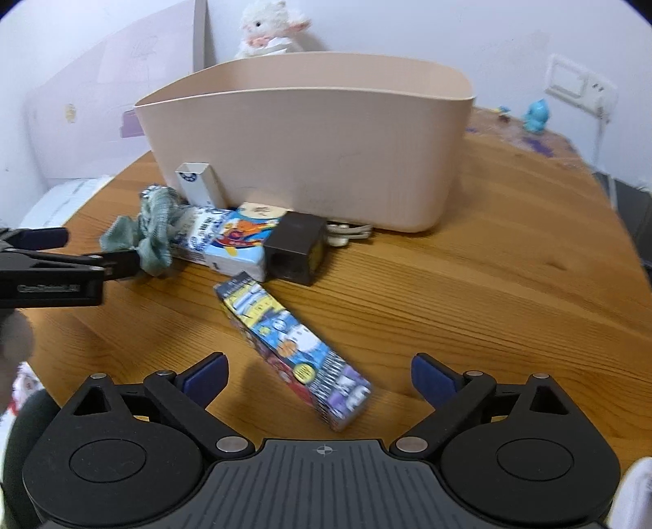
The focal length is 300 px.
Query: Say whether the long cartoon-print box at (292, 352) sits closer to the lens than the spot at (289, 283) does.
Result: yes
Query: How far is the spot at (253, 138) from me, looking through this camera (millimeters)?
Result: 194mm
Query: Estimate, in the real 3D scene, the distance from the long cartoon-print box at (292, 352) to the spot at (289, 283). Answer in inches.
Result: 2.8in
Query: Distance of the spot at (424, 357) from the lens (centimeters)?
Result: 12.5cm
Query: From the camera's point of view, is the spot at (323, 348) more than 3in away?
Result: yes
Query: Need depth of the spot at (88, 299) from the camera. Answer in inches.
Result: 5.3in
